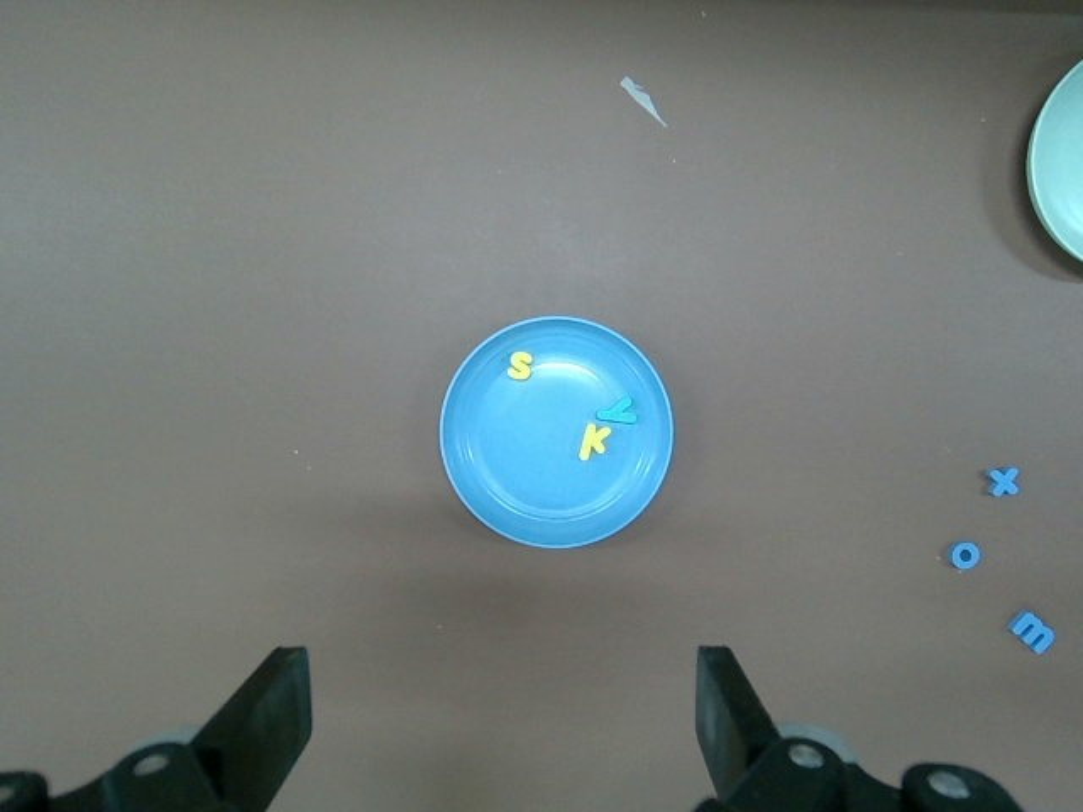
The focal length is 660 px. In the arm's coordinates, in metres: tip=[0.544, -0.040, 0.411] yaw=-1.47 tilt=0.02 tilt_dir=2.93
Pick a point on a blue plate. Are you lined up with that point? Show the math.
Blue plate: at (559, 415)
Where the gripper would land: (538, 435)
Error right in the picture ≈ 0.018 m
Error up in the picture ≈ 0.017 m
Picture right, in the arm's axes = (cos(yaw), sin(yaw)) = (cos(-1.47), sin(-1.47)) = (0.101, -0.995)
Picture up, in the arm's axes = (-sin(yaw), cos(yaw)) = (0.995, 0.101)
Move = error right × picture right + error up × picture up = 0.018 × (0.101, -0.995) + 0.017 × (0.995, 0.101) = (0.019, -0.016) m
Goal = tip + move = (0.544, -0.040) + (0.019, -0.016) = (0.563, -0.056) m
Distance to move = √(0.019² + (-0.016)²) = 0.025 m
Lined up (within 0.02 m)? 0.025 ≥ 0.02, so no
